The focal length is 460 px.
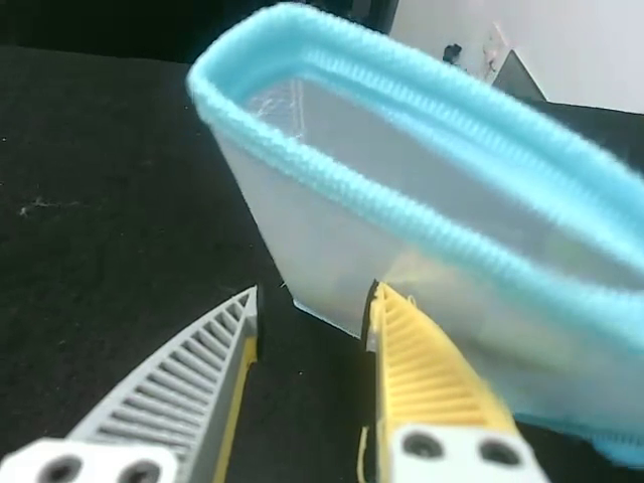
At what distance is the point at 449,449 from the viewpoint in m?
0.073

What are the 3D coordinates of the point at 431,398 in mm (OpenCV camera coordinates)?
(23, 31, 86)

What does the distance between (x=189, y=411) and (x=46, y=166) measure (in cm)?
34.4

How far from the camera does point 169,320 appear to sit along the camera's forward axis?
28.3 cm

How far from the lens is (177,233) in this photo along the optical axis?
0.332 m

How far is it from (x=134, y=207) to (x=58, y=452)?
292 millimetres

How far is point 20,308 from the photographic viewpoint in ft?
0.909

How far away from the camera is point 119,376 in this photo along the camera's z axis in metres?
0.255

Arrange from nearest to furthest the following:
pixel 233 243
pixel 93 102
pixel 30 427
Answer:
pixel 30 427
pixel 233 243
pixel 93 102

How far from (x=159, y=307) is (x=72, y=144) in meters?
0.189

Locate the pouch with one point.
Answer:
[403, 201]

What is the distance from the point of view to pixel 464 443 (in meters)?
0.074

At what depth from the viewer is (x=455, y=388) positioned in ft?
0.292

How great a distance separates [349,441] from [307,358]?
5.2cm

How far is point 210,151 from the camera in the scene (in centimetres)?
40.1

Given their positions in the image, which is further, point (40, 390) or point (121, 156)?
point (121, 156)

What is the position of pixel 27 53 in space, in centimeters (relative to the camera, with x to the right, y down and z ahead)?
(-29.6, -19.0, 47.8)

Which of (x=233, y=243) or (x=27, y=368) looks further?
(x=233, y=243)
